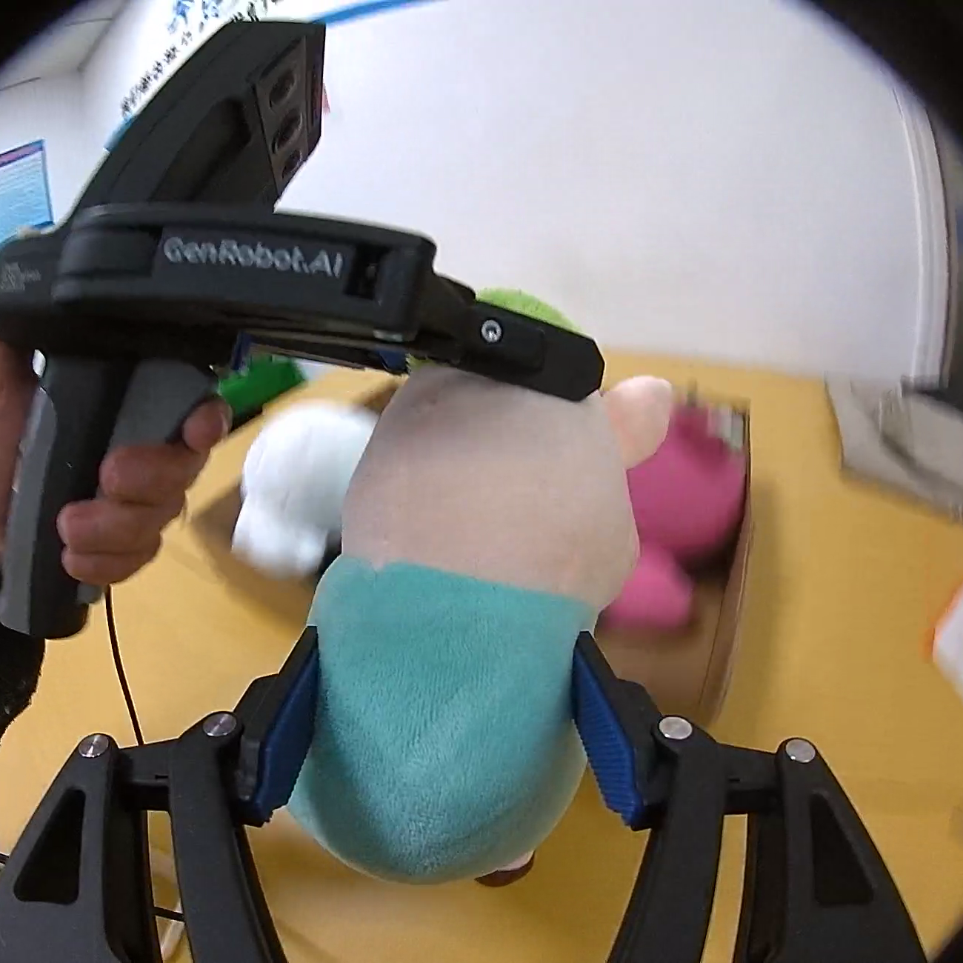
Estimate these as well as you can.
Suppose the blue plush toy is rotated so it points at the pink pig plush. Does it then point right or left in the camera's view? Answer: Right
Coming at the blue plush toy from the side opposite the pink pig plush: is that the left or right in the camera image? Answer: Left
